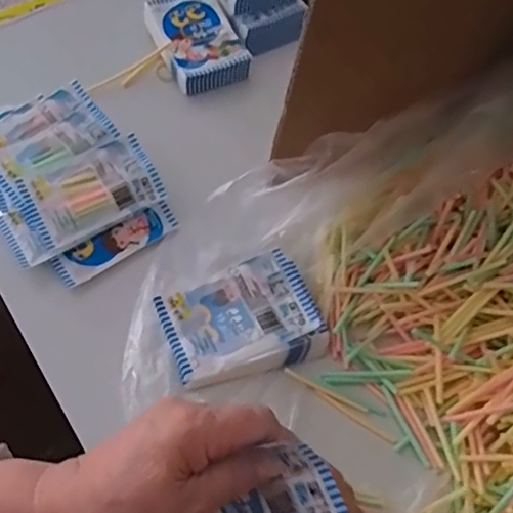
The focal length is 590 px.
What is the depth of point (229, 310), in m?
0.419
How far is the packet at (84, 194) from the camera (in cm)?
46.9
